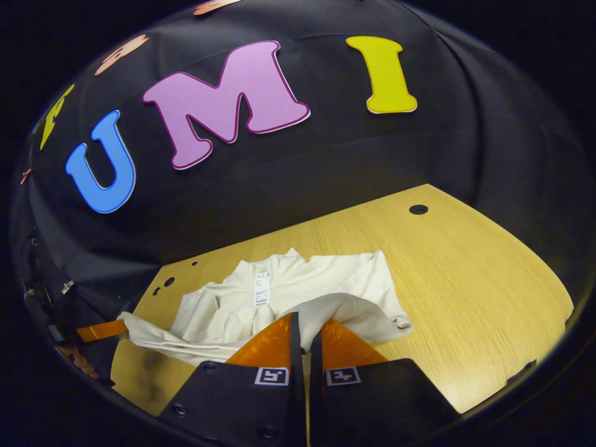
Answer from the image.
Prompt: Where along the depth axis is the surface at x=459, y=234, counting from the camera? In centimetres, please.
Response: 33.9cm

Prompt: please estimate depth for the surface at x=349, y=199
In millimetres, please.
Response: 589mm

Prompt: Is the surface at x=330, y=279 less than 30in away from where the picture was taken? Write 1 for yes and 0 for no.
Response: 1

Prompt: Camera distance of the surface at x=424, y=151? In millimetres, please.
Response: 501mm

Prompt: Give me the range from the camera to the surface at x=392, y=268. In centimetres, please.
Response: 34.8cm

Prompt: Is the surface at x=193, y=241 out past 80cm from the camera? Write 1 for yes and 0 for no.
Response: 0

